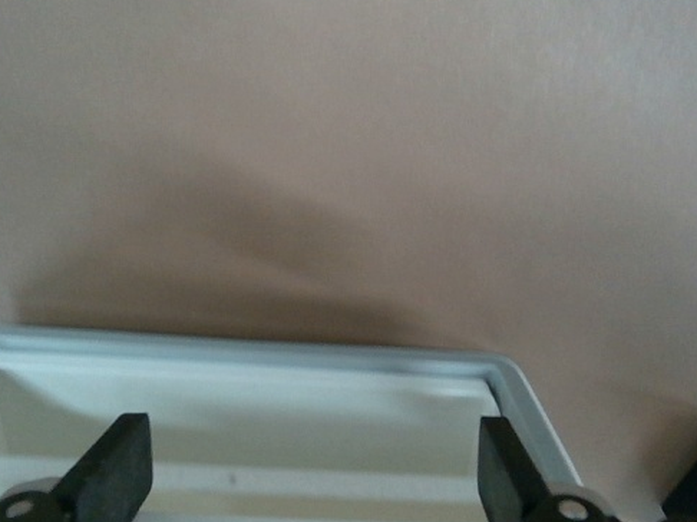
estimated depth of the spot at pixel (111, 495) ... 13 centimetres
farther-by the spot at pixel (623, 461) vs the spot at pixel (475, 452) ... 4 centimetres
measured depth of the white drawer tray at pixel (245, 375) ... 27 centimetres
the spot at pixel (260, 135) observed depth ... 25 centimetres
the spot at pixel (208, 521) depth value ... 19 centimetres
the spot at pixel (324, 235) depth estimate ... 27 centimetres
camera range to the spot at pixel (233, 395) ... 27 centimetres
